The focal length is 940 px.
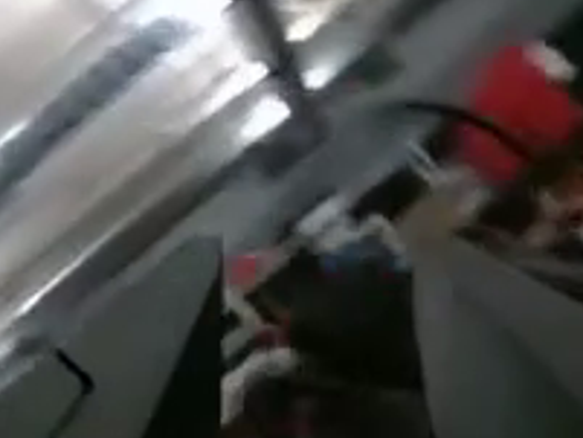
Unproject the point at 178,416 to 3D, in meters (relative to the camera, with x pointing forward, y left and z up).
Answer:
(0.073, 0.009, -0.015)

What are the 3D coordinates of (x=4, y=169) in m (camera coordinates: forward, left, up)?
(3.685, 1.152, 0.198)

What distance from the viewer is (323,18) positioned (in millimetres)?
3908

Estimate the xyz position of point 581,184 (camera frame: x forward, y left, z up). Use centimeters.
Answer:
(215.9, -64.5, 8.3)

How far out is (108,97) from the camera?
3663mm

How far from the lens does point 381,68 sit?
12.939 feet

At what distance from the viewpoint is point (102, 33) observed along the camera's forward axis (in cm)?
366.1

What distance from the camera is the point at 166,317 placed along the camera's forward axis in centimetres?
8.2

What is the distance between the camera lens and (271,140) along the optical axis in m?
4.125

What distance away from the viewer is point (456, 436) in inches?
3.77

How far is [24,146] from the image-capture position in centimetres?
367.8

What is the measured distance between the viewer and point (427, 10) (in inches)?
154.85

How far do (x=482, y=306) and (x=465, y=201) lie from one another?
7.066 feet
